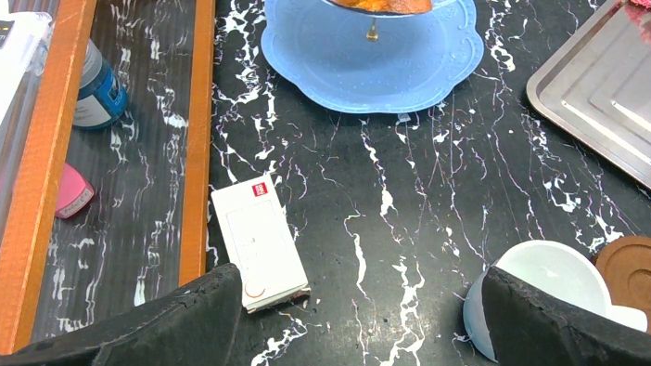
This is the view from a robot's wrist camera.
[request] For a 0.09 metres opening, is the white box @ (255, 231) narrow enough?
[A] No
[B] Yes
[reply] B
[request] distance from camera to the white box @ (255, 231)?
[A] 0.511 metres
[B] 0.757 metres
[C] 0.232 metres
[D] 0.344 metres
[reply] D
